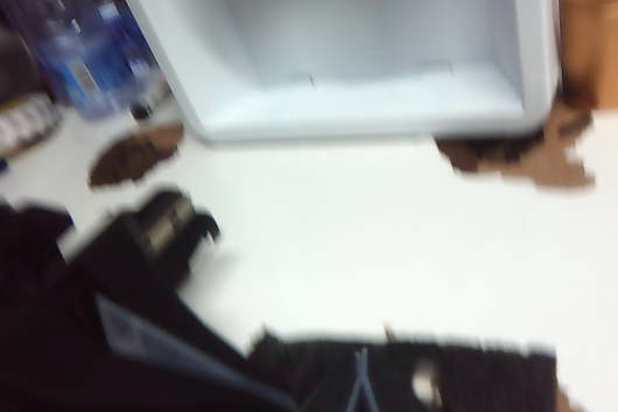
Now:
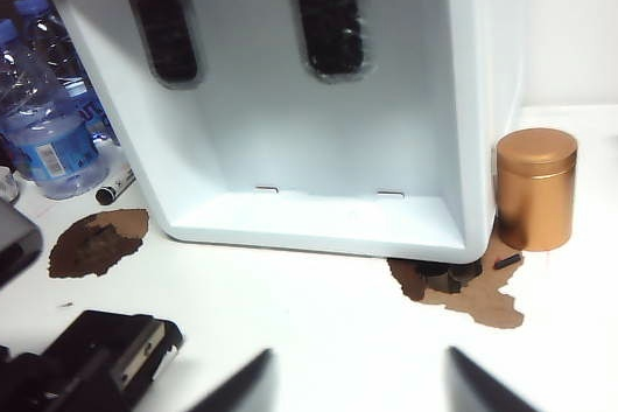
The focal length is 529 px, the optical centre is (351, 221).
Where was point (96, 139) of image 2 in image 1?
[132, 64]
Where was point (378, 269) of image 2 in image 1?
[425, 148]
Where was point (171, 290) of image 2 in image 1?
[208, 187]
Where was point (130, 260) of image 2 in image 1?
[167, 168]
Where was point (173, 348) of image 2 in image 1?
[208, 235]
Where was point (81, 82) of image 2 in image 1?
[111, 3]
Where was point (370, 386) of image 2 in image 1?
[419, 258]
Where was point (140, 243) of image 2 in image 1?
[175, 149]
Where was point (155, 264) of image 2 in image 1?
[193, 169]
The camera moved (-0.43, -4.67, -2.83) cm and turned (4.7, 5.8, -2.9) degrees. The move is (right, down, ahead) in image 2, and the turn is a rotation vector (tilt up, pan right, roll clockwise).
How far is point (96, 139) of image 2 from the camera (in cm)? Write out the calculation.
Same point in image 1: (132, 64)
Lens distortion: small
With the camera's turn undone = (132, 64) rotated by (-4.7, -5.8, 2.9) degrees = (80, 92)
Disparity in y = 92 - 139 = -47 px
Pixels from centre = 92 - 221 = -129 px
Depth = (focal length * move down - pixels from centre * move ahead) / disparity = (529 * (-4.67) - (-129) * (-2.83)) / (-47) = (-2470.43 - 365.07) / (-47) = -2835.5 / (-47) = 60.3 cm
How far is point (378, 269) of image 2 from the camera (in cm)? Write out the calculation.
Same point in image 1: (425, 148)
Lens distortion: small
With the camera's turn undone = (425, 148) rotated by (-4.7, -5.8, 2.9) degrees = (373, 195)
Disparity in y = 195 - 269 = -74 px
Pixels from centre = 195 - 221 = -26 px
Depth = (focal length * move down - pixels from centre * move ahead) / disparity = (529 * (-4.67) - (-26) * (-2.83)) / (-74) = (-2470.43 - 73.58) / (-74) = -2544.01 / (-74) = 34.4 cm
